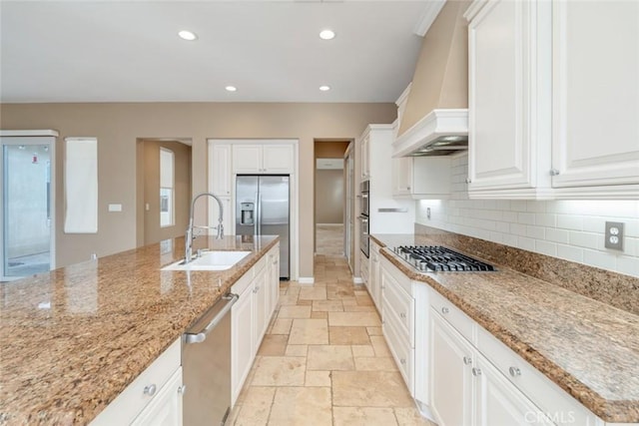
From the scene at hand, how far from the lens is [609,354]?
0.81m

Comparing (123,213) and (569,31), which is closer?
(569,31)

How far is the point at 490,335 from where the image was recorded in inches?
42.1

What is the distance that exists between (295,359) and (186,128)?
154 inches

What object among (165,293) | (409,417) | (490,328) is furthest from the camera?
(409,417)

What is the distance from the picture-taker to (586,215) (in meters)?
1.30

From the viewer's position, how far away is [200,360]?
1.20 m

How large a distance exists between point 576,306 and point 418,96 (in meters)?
1.67

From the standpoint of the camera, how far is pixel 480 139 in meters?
1.59

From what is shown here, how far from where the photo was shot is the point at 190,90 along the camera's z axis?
165 inches

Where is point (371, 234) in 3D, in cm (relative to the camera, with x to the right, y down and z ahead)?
(63, 26, 353)

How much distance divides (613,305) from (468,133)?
1043mm

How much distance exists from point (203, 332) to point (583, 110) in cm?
157

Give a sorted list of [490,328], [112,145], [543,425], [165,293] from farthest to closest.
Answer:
[112,145]
[165,293]
[490,328]
[543,425]

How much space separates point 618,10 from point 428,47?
1.67 meters

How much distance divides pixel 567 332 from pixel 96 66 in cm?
474

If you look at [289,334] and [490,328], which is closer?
[490,328]

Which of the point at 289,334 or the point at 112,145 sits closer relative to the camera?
the point at 289,334

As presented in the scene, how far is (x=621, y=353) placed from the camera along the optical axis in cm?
81

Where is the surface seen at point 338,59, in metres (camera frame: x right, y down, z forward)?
(0.21, -1.69, 3.24)

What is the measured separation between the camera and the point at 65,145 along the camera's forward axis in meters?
4.67

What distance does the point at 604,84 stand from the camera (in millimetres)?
924

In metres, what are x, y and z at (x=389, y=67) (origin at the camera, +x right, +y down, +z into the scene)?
(0.81, -1.68, 3.41)
